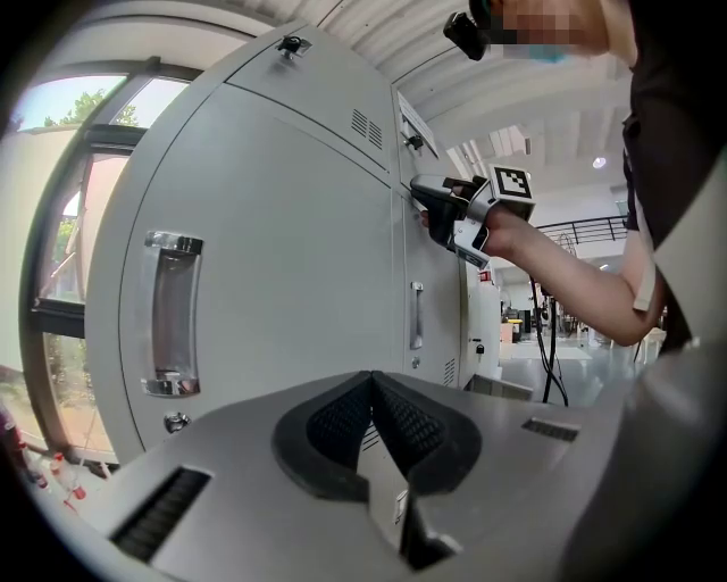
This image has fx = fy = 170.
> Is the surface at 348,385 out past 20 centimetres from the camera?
no
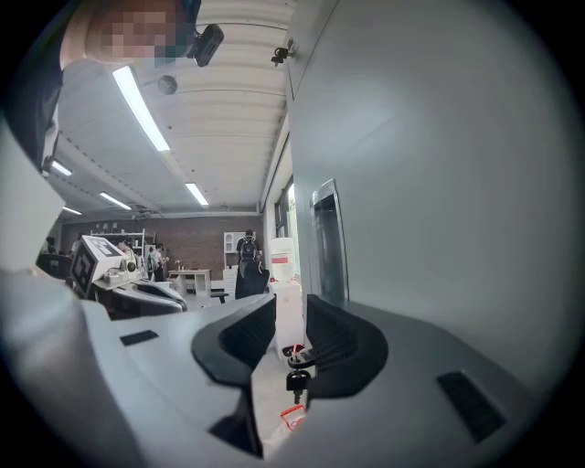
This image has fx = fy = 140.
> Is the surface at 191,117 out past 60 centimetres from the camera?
yes
